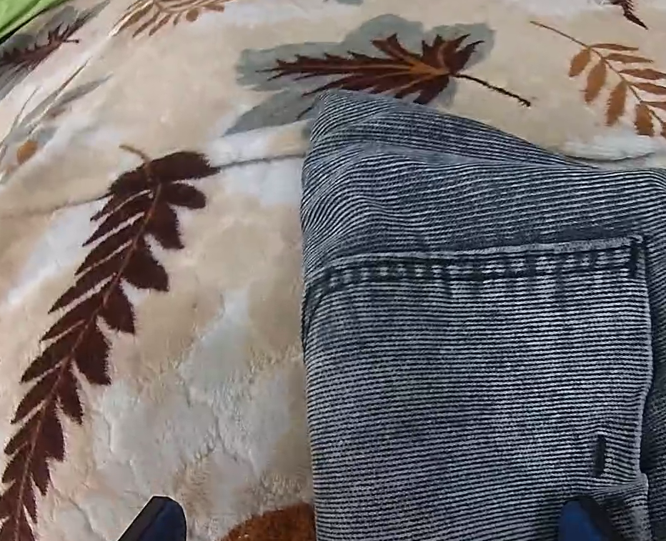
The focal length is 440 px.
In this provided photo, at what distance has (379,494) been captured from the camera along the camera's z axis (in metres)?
0.09

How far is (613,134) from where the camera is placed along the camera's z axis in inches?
7.35

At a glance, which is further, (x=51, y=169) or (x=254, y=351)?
(x=51, y=169)

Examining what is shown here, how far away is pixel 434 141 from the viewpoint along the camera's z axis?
133mm

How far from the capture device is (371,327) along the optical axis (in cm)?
11.0

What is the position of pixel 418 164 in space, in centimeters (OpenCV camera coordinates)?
(2.3, -3.1, 12.1)

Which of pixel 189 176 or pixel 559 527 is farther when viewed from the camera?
pixel 189 176

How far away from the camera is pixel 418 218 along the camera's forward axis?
115mm

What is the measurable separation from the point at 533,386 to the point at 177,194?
0.16 m

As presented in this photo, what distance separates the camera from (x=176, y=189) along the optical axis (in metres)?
0.19

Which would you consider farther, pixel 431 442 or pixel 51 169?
pixel 51 169

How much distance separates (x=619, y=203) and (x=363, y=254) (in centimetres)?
7.3

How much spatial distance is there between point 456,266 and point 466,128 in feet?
0.18

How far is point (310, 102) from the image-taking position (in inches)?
8.35

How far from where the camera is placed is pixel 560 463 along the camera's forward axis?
8.8 cm

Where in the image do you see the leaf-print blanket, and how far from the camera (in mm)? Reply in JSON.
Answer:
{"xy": [85, 255], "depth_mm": 178}

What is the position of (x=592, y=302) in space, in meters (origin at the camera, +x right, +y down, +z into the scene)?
(0.065, 0.005, 0.096)

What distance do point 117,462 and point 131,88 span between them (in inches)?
8.99
